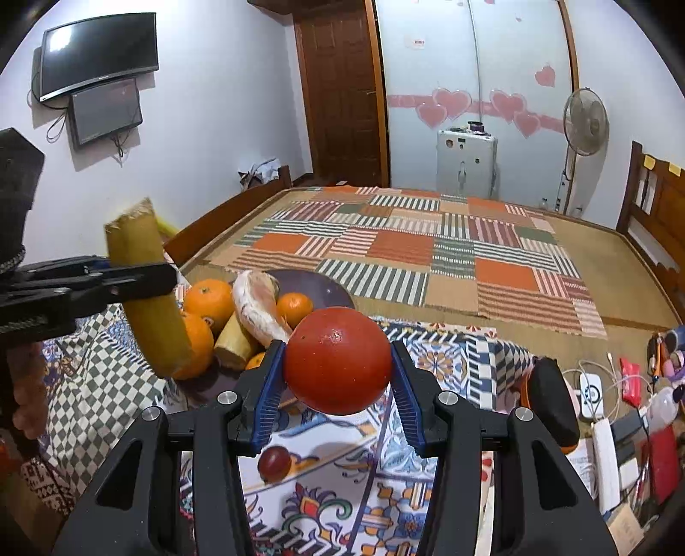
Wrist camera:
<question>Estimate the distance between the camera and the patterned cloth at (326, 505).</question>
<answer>0.130 metres</answer>
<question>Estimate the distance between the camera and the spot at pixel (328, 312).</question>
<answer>0.115 metres</answer>
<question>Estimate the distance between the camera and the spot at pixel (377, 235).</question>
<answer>0.817 metres</answer>
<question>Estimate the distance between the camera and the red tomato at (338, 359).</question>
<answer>0.097 metres</answer>
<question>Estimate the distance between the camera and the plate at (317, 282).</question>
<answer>0.300 metres</answer>
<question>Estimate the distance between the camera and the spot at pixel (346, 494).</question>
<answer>0.136 metres</answer>
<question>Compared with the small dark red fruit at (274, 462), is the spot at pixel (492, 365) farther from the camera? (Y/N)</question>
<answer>Y</answer>
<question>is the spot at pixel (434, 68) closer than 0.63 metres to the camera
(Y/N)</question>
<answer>N</answer>
